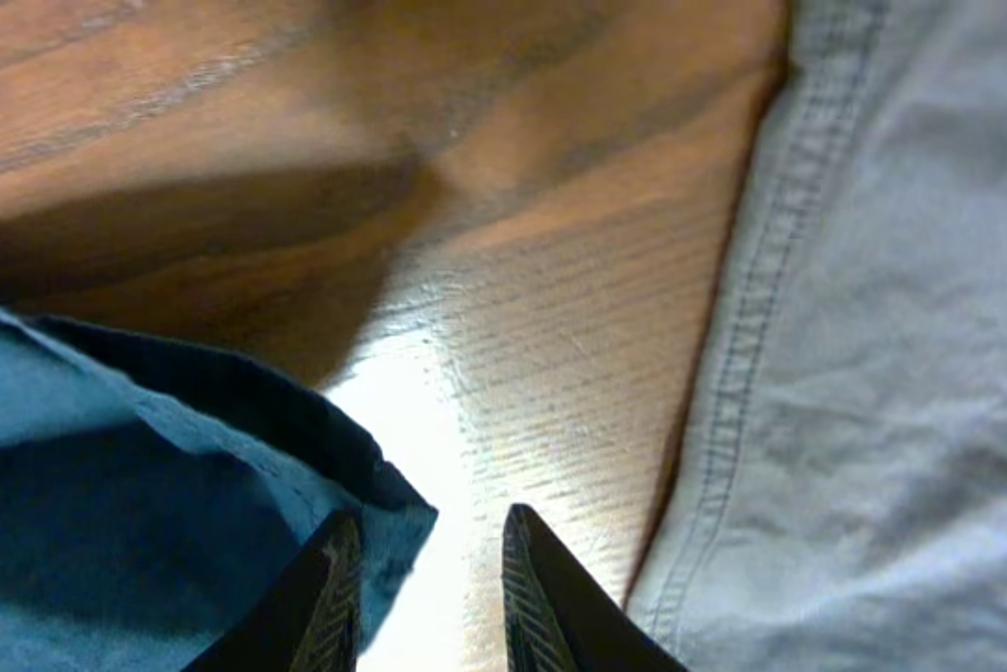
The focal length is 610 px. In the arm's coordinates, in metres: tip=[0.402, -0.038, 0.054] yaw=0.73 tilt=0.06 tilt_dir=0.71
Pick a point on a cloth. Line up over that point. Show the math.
Cloth: at (840, 549)
Spot straight below the gripper: (412, 364)
Gap right in the image ≈ 0.126 m
Gap up in the image ≈ -0.062 m
Image right, in the arm's axes = (cos(yaw), sin(yaw)) = (cos(0.73), sin(0.73)) = (0.745, 0.667)
Image up, in the arm's axes = (-sin(yaw), cos(yaw)) = (-0.667, 0.745)
Move = gap right × image right + gap up × image up = 0.126 × (0.745, 0.667) + (-0.062) × (-0.667, 0.745) = (0.135, 0.038) m
Goal = tip + move = (0.402, -0.038) + (0.135, 0.038) = (0.537, 0.000) m
Length of the move = √(0.135² + 0.038²) = 0.140 m
Lined up before the move (within 0.02 m)? 0.140 ≥ 0.02, so no
